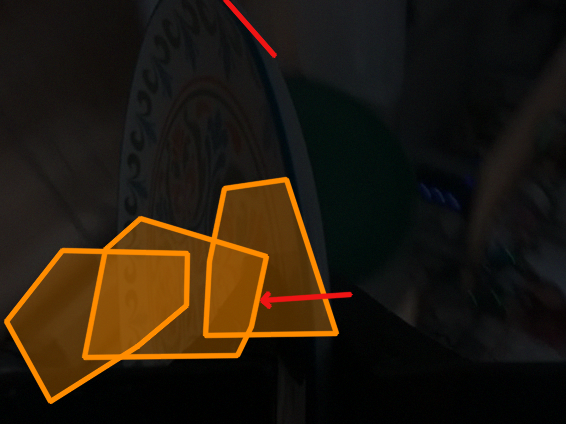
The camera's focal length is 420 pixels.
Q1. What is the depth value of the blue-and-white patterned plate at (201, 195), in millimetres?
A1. 155mm.

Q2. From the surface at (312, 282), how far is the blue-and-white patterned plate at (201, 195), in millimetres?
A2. 88mm.

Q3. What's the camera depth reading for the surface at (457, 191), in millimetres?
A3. 3138mm.

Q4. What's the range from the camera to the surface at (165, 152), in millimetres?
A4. 178mm.

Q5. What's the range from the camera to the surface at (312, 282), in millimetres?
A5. 77mm.

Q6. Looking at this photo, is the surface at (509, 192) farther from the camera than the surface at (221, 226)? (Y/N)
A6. Y.

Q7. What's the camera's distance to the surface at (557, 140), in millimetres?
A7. 3471mm.

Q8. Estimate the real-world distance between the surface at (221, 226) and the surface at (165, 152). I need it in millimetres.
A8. 55mm.

